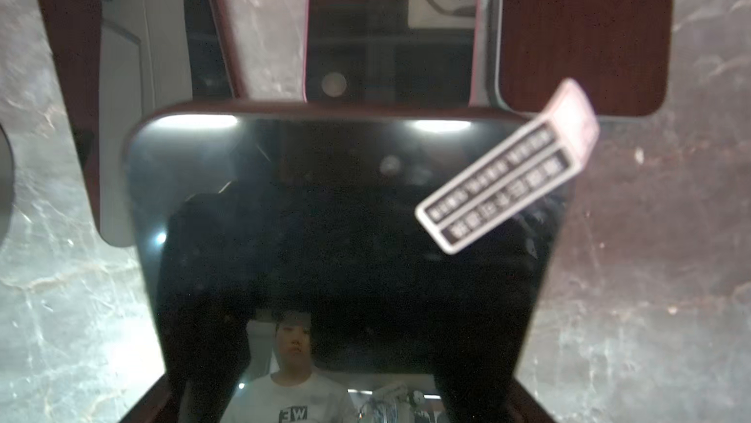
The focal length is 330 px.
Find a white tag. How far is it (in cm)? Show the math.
Pixel: (544, 154)
Opposite edges: (494, 148), (537, 198)
Apparent size = √((537 − 494)² + (198 − 148)²) = 66 px
Actual size ≈ 1.0 cm
Depth = focal length × actual size ÷ apparent size = 330 × 1.0 ÷ 66 = 5.0 cm
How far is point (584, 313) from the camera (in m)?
0.145
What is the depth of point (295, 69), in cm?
14.5
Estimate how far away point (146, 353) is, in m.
0.146
